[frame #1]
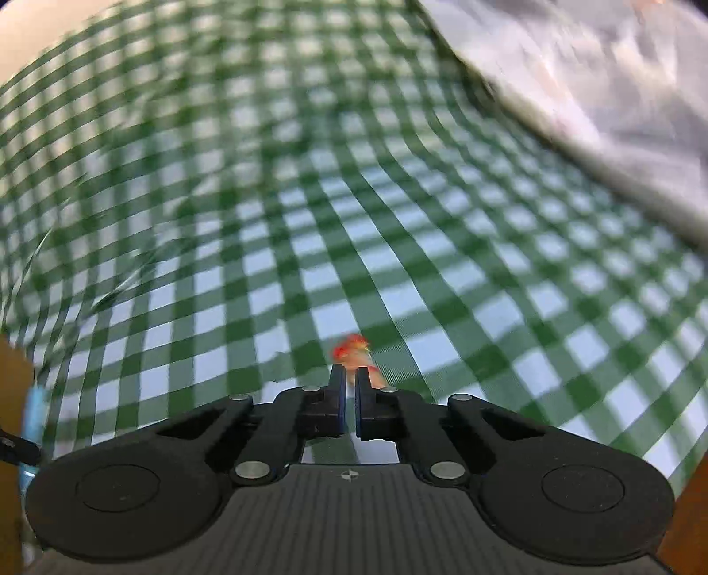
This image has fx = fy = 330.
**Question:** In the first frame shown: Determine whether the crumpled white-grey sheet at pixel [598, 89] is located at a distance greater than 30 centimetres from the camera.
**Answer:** yes

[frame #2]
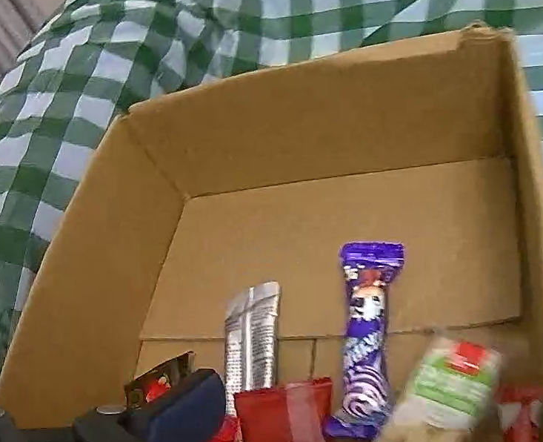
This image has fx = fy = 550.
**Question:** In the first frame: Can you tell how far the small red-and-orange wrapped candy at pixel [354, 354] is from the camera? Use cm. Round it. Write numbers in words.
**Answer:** twenty-four centimetres

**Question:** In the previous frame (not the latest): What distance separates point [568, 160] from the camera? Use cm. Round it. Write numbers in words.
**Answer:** forty-two centimetres

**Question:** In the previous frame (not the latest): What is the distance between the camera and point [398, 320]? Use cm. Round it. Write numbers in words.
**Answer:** twenty-six centimetres

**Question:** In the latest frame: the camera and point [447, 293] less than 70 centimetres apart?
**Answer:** yes

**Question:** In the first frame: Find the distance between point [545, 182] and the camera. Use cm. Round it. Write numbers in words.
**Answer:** thirty-eight centimetres

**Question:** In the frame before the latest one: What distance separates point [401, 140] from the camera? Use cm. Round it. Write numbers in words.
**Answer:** forty-eight centimetres

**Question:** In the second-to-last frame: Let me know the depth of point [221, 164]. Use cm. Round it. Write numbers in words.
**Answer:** forty-one centimetres

